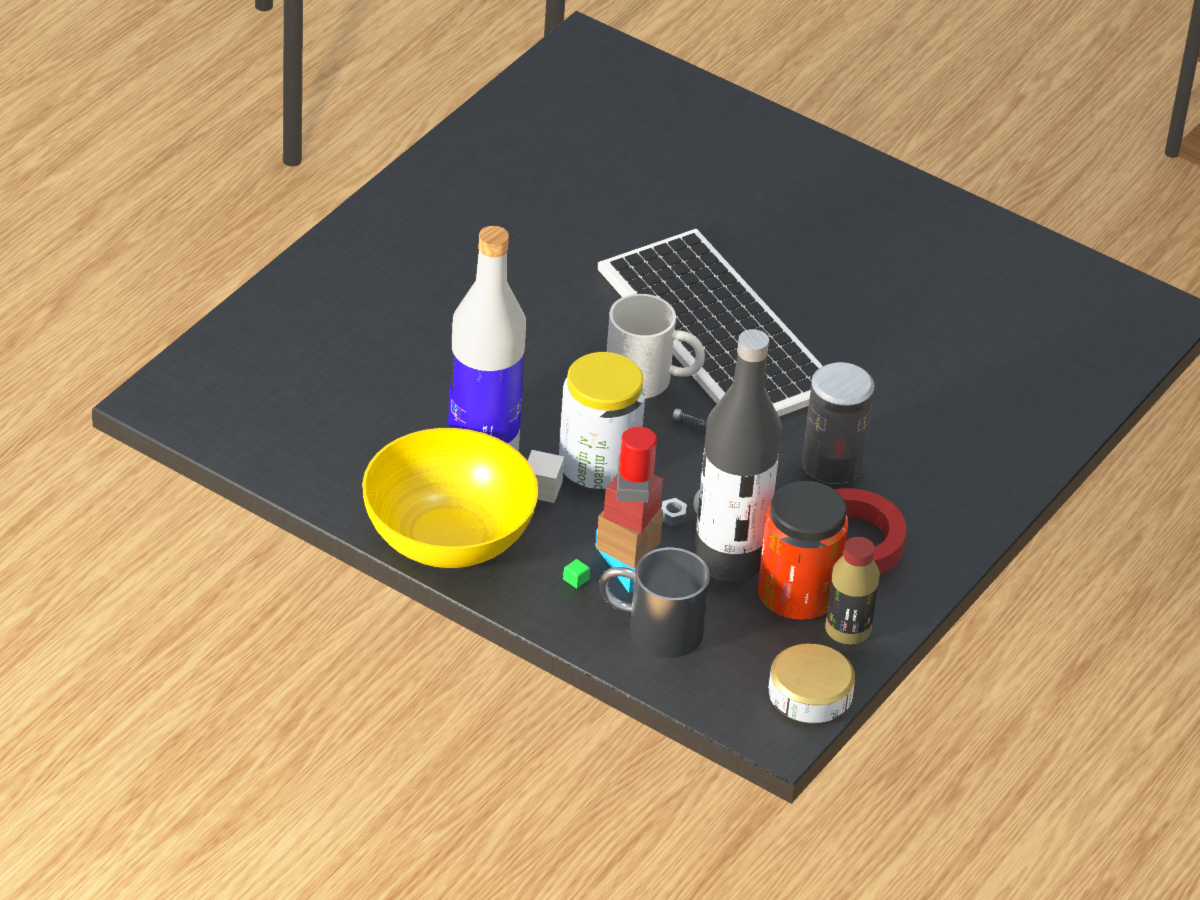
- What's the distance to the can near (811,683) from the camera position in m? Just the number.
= 4.05
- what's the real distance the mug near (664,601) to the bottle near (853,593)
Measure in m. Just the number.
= 0.19
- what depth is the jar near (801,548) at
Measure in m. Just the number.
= 4.09
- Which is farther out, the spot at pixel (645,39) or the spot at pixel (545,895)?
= spot at pixel (645,39)
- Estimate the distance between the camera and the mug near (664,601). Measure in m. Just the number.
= 4.06
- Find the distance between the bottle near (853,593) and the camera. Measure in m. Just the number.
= 4.09
